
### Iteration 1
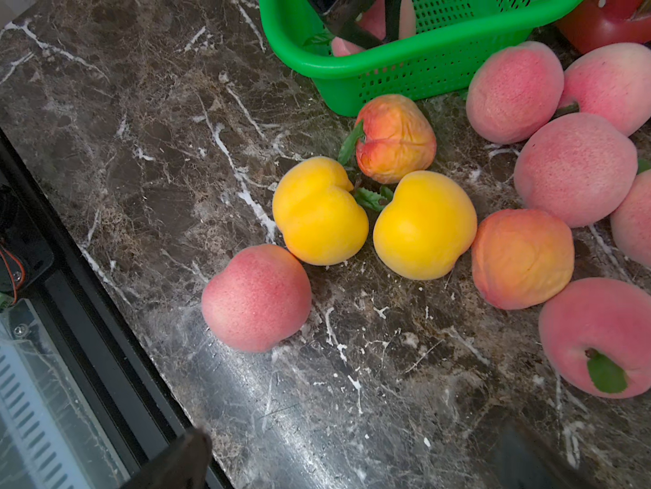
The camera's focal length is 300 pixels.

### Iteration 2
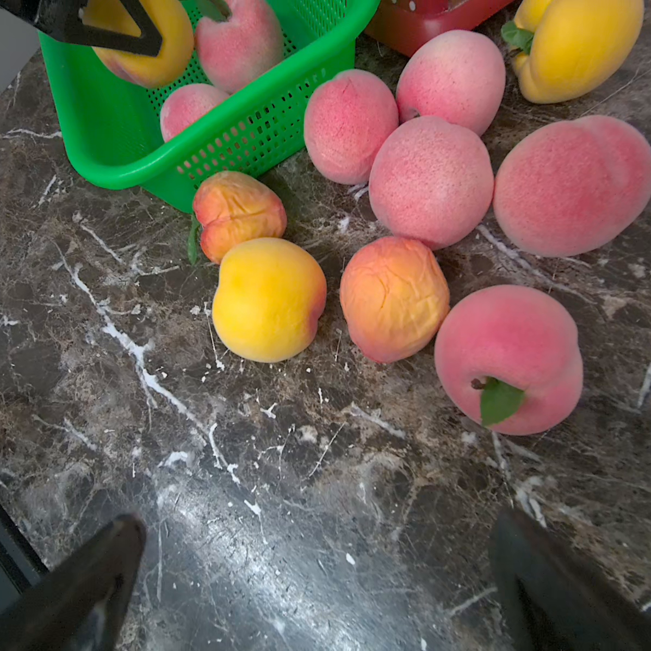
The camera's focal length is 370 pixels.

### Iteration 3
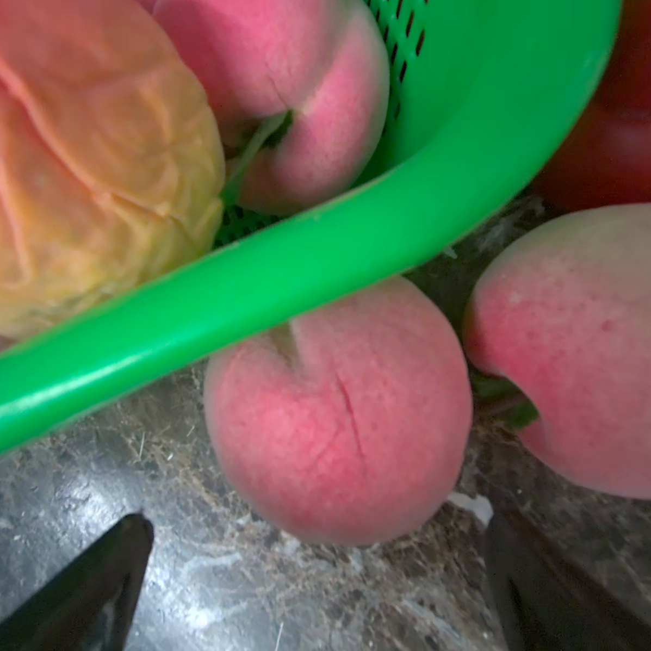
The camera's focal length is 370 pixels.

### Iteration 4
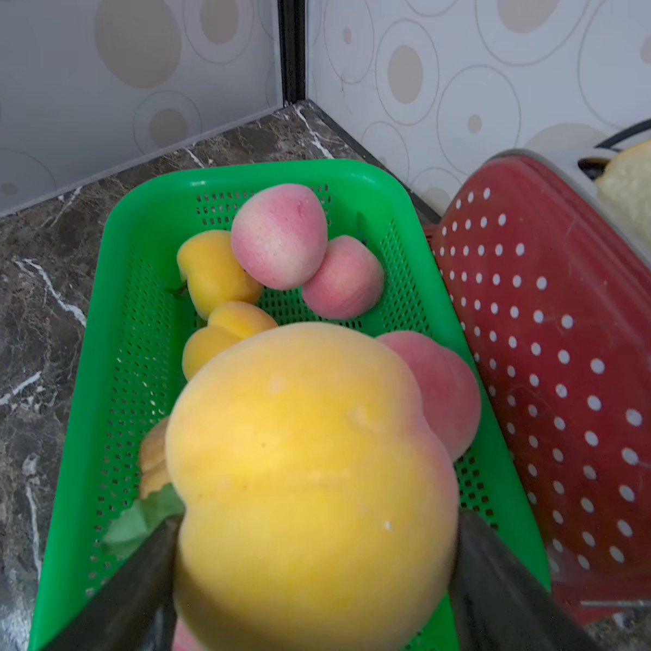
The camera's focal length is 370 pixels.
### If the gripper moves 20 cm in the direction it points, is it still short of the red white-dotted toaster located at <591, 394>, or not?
Nope

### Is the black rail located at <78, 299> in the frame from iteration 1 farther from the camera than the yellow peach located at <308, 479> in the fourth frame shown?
Yep

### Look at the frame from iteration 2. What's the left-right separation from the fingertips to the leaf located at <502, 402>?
8.7 cm right

